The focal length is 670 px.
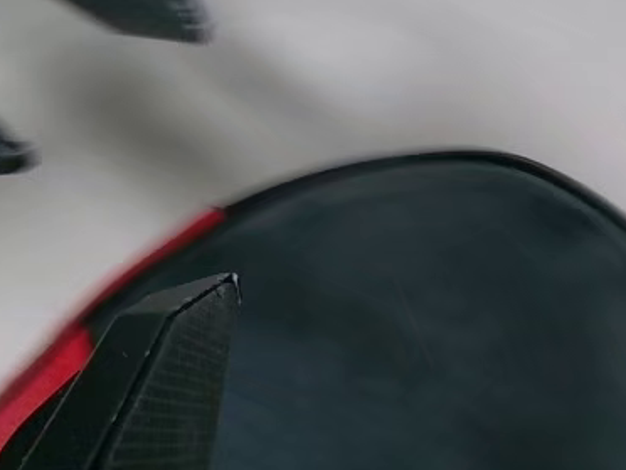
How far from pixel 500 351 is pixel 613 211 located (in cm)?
5.9

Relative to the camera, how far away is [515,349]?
180mm

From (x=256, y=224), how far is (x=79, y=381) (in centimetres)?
13.5

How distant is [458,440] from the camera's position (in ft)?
0.55

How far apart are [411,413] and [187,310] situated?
0.345 ft

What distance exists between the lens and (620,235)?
0.628ft

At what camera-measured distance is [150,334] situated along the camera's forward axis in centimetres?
7.8

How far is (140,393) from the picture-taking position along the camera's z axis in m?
0.07

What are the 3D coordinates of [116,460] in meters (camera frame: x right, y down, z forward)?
(-0.018, 0.021, 0.065)

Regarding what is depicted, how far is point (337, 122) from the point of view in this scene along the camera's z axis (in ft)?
0.82

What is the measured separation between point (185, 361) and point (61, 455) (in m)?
0.02

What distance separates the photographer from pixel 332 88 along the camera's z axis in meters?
0.26

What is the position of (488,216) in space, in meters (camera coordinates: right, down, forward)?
(0.054, -0.006, 0.200)

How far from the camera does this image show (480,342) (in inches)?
7.15

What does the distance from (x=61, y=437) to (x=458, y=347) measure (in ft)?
0.44

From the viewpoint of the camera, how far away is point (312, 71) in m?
0.26

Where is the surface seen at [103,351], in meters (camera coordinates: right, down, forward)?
(-0.023, 0.013, 0.078)

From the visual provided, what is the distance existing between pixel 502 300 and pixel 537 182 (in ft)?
0.14
